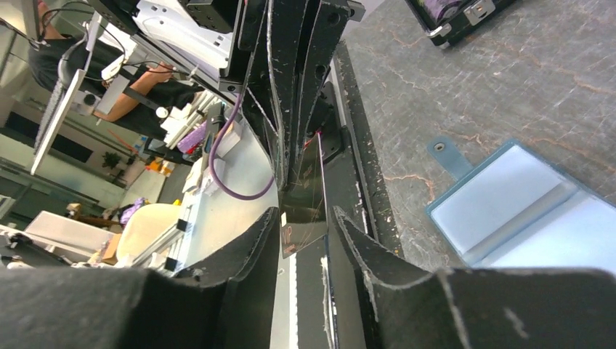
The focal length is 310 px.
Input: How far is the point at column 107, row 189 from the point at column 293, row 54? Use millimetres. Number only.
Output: 6216
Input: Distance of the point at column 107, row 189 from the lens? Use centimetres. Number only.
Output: 537.4
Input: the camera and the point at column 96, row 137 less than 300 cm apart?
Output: no
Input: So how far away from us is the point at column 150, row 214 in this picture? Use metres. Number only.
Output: 1.386
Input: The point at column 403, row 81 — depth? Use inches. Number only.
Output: 17.6
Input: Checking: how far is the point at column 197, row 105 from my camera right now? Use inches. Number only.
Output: 53.4
